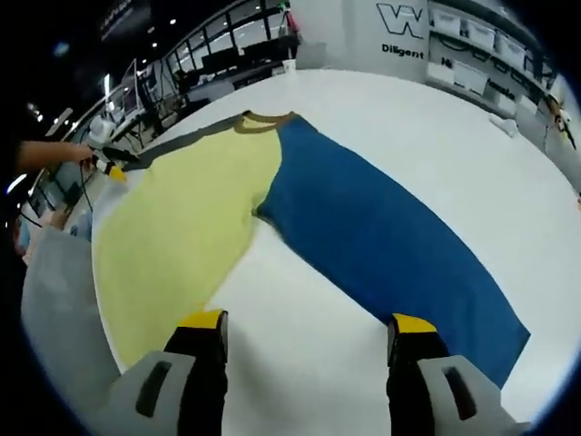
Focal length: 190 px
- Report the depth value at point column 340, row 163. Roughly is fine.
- Roughly 22 centimeters from the viewpoint.
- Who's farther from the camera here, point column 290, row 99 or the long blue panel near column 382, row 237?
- Point column 290, row 99.
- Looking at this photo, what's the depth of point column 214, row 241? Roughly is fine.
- Looks like 17 centimeters.
